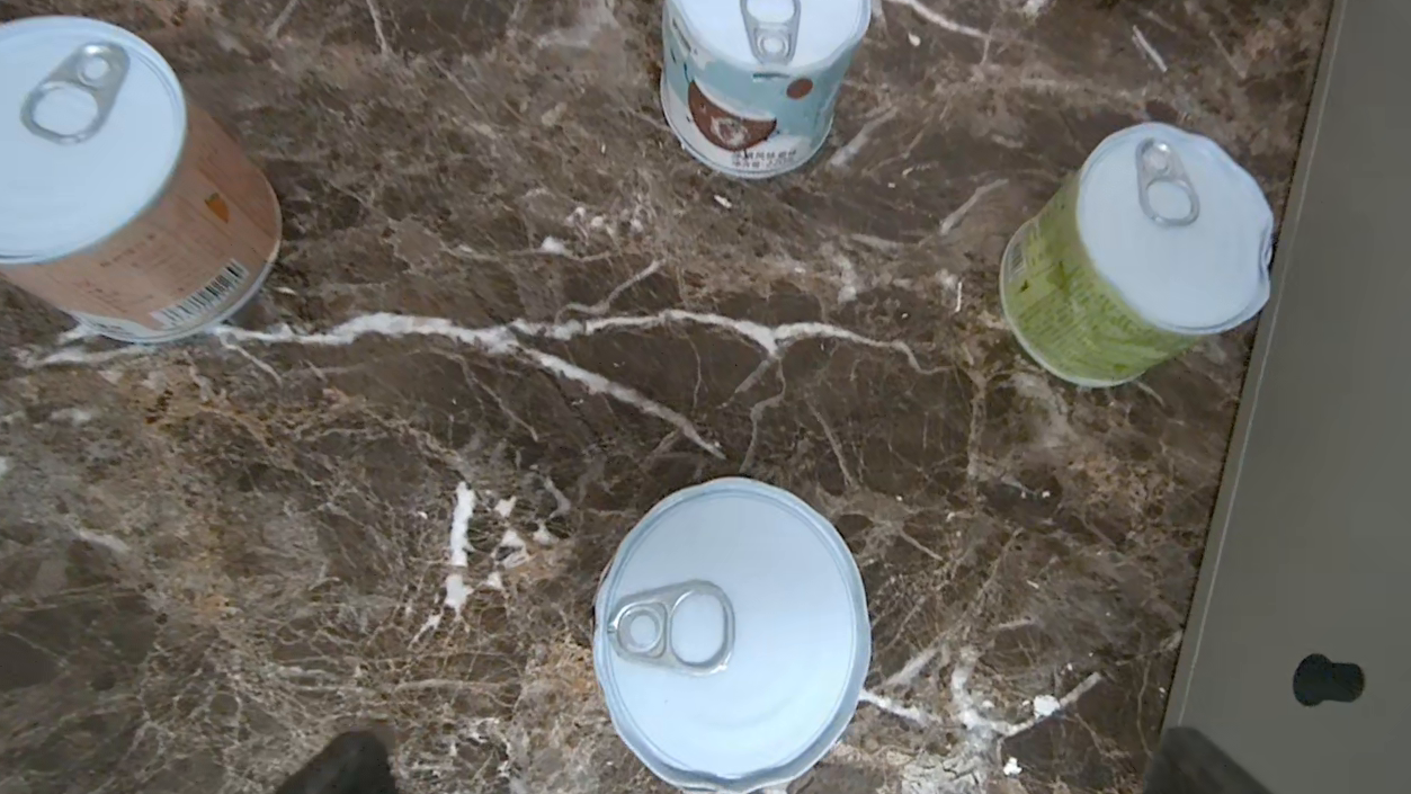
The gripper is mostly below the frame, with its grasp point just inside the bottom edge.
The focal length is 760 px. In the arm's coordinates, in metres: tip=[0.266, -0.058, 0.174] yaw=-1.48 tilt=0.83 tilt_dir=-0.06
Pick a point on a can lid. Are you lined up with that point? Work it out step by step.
Can lid: pixel (732, 622)
Where the gripper would land if lowered vertically: (691, 716)
Offset right in the image ≈ 0.010 m
Offset up in the image ≈ 0.021 m
Image right, in the arm's axes = (cos(yaw), sin(yaw)) = (cos(-1.48), sin(-1.48)) = (0.091, -0.996)
Image up, in the arm's axes = (-sin(yaw), cos(yaw)) = (0.996, 0.091)
Move = offset right · image right + offset up · image up = 0.010 · (0.091, -0.996) + 0.021 · (0.996, 0.091) = (0.022, -0.008) m
Goal = tip + move = (0.266, -0.058) + (0.022, -0.008) = (0.288, -0.066) m
Distance to move = √(0.022² + (-0.008)²) = 0.023 m
Lined up (within 0.02 m)? 0.023 ≥ 0.02, so no
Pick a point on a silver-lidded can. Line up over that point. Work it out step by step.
Silver-lidded can: pixel (56, 167)
Where the gripper would land if lowered vertically: (691, 716)
Offset right in the image ≈ -0.183 m
Offset up in the image ≈ 0.137 m
Image right, in the arm's axes = (cos(yaw), sin(yaw)) = (cos(-1.48), sin(-1.48)) = (0.091, -0.996)
Image up, in the arm's axes = (-sin(yaw), cos(yaw)) = (0.996, 0.091)
Move = offset right · image right + offset up · image up = -0.183 · (0.091, -0.996) + 0.137 · (0.996, 0.091) = (0.120, 0.195) m
Goal = tip + move = (0.266, -0.058) + (0.120, 0.195) = (0.386, 0.137) m
Distance to move = √(0.120² + 0.195²) = 0.229 m
Already lined up (within 0.02 m)? 0.229 ≥ 0.02, so no
